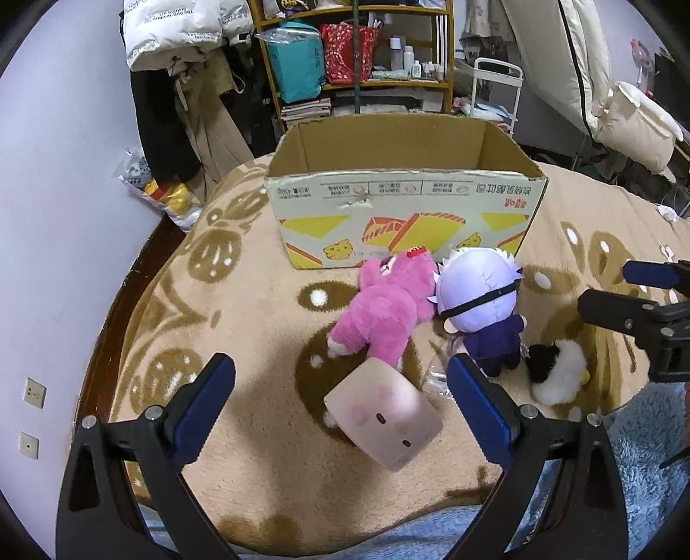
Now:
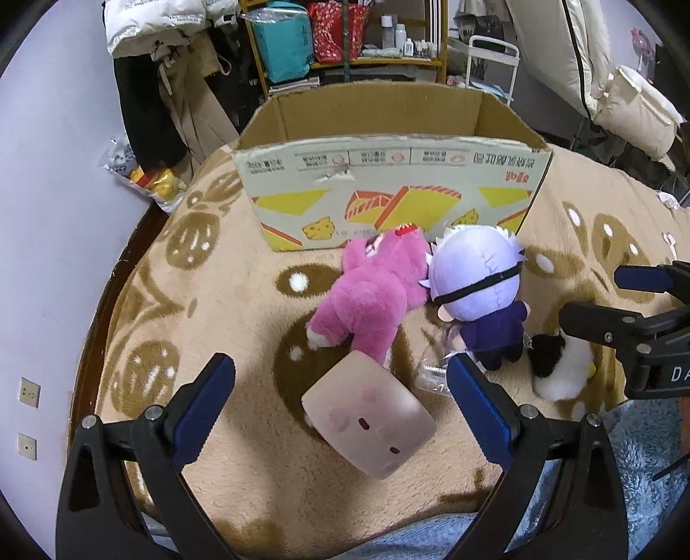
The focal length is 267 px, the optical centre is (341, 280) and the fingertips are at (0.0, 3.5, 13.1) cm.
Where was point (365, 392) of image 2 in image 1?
[381, 391]
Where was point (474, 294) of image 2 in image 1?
[476, 308]
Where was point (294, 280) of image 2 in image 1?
[314, 296]
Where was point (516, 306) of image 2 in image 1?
[514, 318]
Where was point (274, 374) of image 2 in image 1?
[296, 379]
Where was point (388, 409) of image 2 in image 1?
[402, 406]
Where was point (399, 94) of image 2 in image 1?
[410, 126]
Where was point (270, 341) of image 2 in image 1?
[292, 350]
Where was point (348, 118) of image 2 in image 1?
[364, 148]
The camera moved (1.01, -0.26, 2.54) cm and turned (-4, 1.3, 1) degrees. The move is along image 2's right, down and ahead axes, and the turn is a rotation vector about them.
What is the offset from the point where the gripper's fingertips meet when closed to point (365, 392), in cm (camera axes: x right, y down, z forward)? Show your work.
In image 1: (381, 391)
Lens distortion: small
Corrected for the turn = (381, 391) rotated by (4, -1.3, -1) degrees = (376, 369)
Parallax in y = 369 − 392 = -23 px
Pixels from centre = 369 − 280 = 89 px
Depth = (focal length × move down − pixels from centre × move ahead) / parallax = (267 × (-0.26) − 89 × 2.54) / (-23) = (-69.42 − 226.06) / (-23) = -295.48 / (-23) = 12.8 cm
Right of the camera ≈ 1.2 cm
Down from the camera ≈ 5.7 cm
Offset = (right, down, depth) − fingertips = (1.2, 5.7, 12.8) − (0.0, 3.5, 13.1) = (1.2, 2.2, -0.3) cm
Between the fingers? no
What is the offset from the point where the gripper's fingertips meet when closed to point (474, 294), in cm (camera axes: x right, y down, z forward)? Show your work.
In image 1: (476, 308)
Lens distortion: small
Corrected for the turn = (476, 308) rotated by (4, -1.3, -1) degrees = (468, 287)
Parallax in y = 287 − 294 = -7 px, too small to triangulate
Estimated depth ≈ 15.9 cm
Right of the camera ≈ 8.7 cm
Down from the camera ≈ 0.9 cm
Offset = (right, down, depth) − fingertips = (8.7, 0.9, 15.9) − (0.0, 3.5, 13.1) = (8.7, -2.6, 2.8) cm
Between the fingers? no
